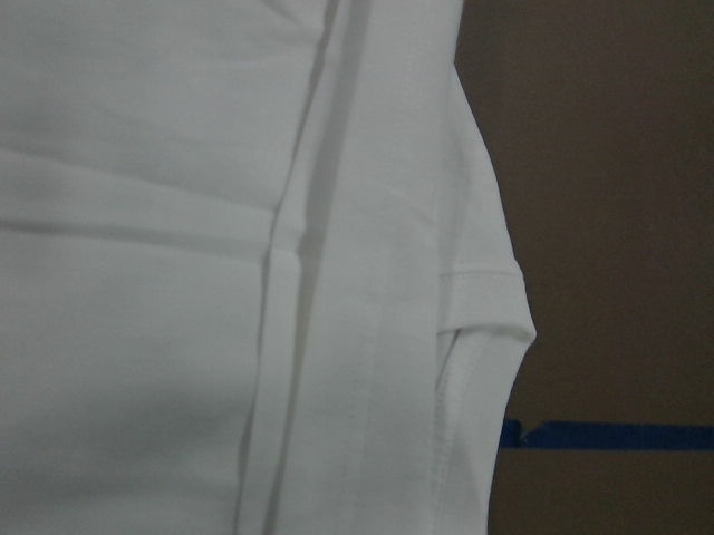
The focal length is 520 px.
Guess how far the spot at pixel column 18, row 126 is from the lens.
150mm.
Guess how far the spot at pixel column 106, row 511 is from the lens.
134mm.
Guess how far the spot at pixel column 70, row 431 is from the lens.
135mm.
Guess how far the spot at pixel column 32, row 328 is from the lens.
138mm.
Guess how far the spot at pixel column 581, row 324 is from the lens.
204mm.
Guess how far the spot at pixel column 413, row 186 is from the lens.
192mm.
